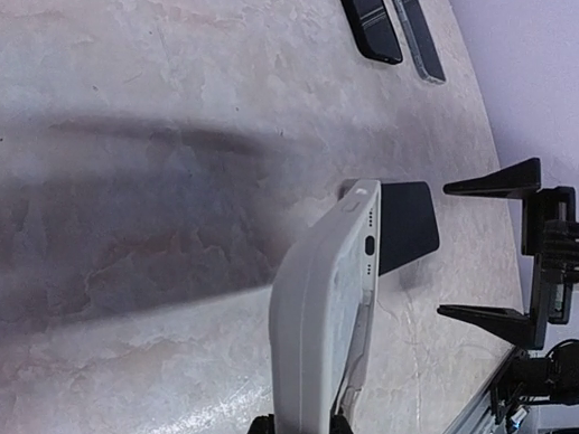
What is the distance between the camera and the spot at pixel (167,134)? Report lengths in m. 0.200 m
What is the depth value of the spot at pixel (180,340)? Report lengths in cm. 18.3 cm
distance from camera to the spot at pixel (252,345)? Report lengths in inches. 8.4 in
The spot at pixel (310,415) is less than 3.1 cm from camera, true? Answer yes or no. no
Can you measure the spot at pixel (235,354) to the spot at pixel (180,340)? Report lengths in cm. 3.5 cm
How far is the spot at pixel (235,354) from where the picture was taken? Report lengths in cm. 20.4 cm
